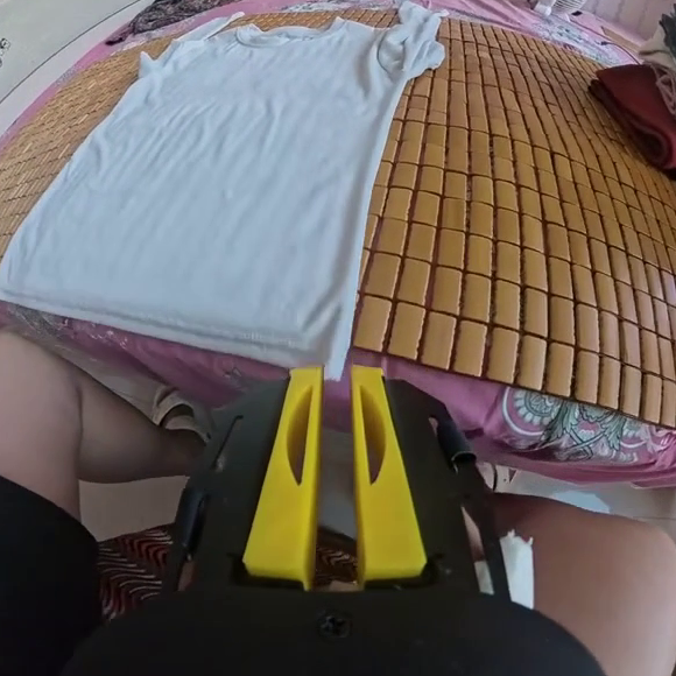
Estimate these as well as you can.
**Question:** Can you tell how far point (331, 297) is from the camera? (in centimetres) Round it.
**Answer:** Somewhere near 24 centimetres.

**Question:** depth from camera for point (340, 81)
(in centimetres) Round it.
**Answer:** Maybe 39 centimetres.

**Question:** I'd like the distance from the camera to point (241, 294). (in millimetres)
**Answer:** Depth: 250 millimetres.

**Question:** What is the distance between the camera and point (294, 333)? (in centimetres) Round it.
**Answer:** 24 centimetres from the camera.

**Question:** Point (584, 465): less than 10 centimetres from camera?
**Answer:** no

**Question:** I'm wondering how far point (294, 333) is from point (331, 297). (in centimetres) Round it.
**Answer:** My estimate is 4 centimetres.

